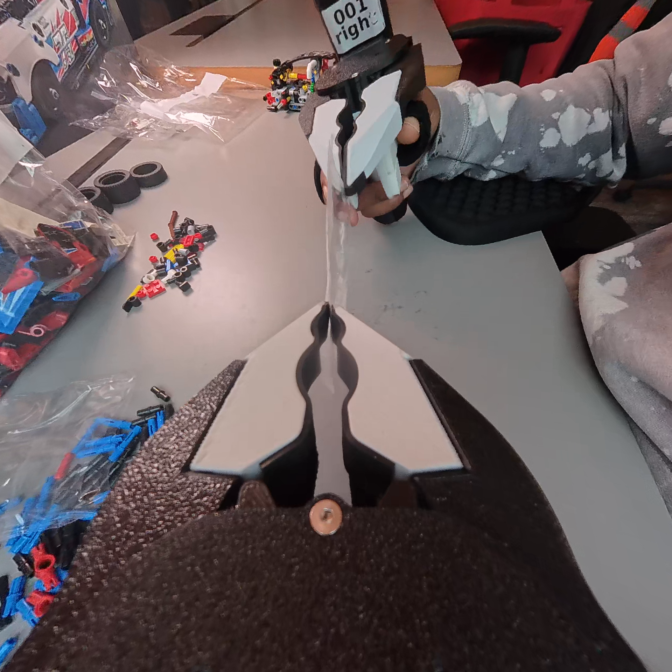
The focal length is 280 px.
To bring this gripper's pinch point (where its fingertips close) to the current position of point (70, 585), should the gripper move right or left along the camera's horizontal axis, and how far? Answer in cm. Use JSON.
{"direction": "left", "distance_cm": 4.6}

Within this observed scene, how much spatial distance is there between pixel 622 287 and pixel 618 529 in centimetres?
17.0

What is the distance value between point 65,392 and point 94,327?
0.06 m

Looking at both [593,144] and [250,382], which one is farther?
[593,144]

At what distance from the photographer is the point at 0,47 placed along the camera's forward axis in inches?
14.22

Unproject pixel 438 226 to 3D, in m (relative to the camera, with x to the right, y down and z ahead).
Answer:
(0.107, -0.114, 0.294)

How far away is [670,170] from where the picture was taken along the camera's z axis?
0.28 meters

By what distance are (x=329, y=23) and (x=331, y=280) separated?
0.691ft

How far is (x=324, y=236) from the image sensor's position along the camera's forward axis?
1.011 ft

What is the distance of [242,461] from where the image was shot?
0.07 m

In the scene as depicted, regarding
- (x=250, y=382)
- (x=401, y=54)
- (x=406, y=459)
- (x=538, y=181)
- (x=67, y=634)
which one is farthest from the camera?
(x=538, y=181)

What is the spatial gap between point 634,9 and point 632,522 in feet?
6.85

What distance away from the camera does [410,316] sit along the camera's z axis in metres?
0.24

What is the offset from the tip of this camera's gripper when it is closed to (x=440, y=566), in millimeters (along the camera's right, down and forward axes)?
(17, 52, -107)

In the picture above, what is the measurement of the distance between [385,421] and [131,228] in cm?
38.5

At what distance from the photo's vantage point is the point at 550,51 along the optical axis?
2.376 feet

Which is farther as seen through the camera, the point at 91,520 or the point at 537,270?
the point at 537,270

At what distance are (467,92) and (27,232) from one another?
1.309ft

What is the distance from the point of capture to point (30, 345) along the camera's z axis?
0.22 m

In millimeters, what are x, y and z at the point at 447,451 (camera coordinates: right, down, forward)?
(27, 28, 68)

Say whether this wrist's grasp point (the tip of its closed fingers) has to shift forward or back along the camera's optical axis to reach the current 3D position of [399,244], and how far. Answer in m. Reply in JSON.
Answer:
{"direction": "forward", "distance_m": 0.144}

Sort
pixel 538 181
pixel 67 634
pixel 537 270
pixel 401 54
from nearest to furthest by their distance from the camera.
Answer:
pixel 67 634 → pixel 401 54 → pixel 537 270 → pixel 538 181

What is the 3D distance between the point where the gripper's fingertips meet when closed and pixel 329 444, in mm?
93

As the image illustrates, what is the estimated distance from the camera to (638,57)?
0.821ft

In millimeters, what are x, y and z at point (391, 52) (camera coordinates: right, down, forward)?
(38, -194, 193)

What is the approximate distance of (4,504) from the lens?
0.17 m

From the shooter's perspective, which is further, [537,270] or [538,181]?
[538,181]
